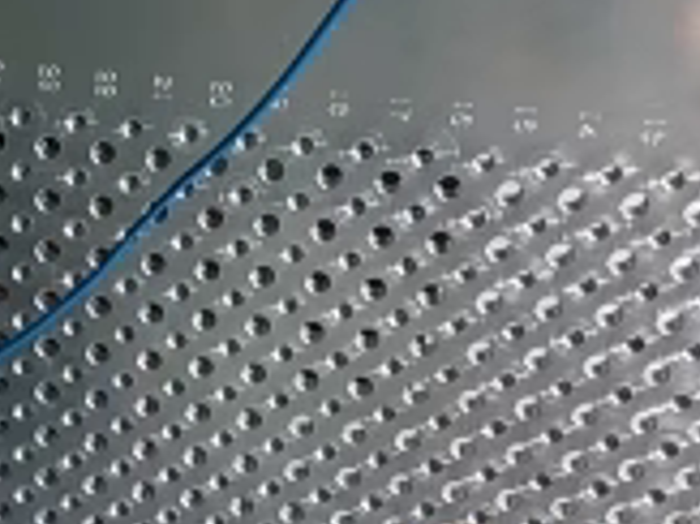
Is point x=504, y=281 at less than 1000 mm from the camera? yes
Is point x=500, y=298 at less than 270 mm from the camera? no
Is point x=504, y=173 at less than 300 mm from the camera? no
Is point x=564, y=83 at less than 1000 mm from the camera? yes
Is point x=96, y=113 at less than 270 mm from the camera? no
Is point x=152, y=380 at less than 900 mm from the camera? yes
